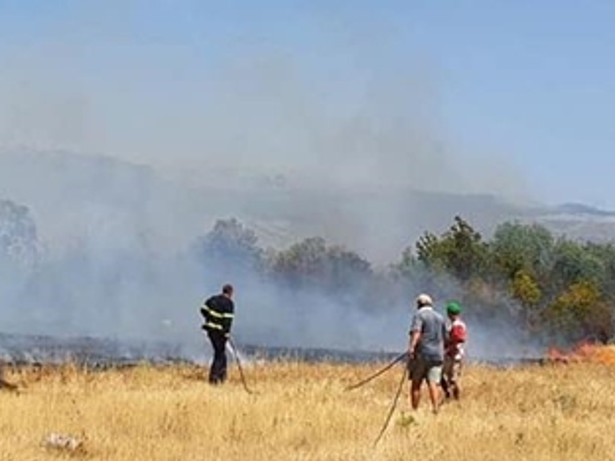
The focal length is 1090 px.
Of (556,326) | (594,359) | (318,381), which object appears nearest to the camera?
(318,381)

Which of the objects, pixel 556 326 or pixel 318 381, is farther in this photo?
pixel 556 326

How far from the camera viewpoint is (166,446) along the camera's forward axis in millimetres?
13377

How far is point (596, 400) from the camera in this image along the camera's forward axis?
2225cm

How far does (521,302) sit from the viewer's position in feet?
248

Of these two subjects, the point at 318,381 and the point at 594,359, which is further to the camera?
the point at 594,359

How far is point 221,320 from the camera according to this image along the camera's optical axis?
21.0 metres

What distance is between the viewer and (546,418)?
1795 cm

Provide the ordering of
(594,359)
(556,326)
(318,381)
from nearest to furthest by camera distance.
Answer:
(318,381)
(594,359)
(556,326)

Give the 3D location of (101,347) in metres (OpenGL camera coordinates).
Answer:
(-10.52, -6.02, -54.83)

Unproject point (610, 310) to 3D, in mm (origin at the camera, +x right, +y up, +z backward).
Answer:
(18857, -5154, -73516)

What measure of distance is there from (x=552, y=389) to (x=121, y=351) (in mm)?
29811

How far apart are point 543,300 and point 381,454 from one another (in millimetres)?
67820

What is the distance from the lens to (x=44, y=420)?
49.3 feet

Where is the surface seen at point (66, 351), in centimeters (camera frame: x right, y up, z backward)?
(-1075, -543, -4758)

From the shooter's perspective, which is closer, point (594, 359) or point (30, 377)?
point (30, 377)

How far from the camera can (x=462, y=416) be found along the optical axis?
17.5m

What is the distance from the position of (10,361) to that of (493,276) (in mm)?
51628

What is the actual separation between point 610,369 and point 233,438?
76.1 feet

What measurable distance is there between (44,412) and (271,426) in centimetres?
338

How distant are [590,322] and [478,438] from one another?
58253mm

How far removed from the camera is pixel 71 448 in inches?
508

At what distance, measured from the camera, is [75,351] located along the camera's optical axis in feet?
158
